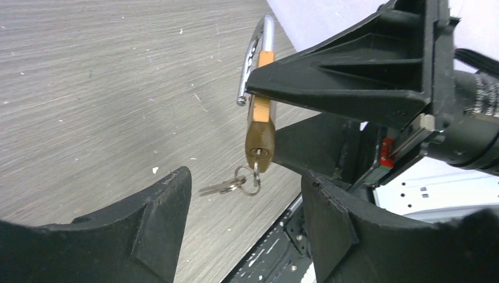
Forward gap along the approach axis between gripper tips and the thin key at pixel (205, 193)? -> 113 millimeters
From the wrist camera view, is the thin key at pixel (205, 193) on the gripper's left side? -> yep
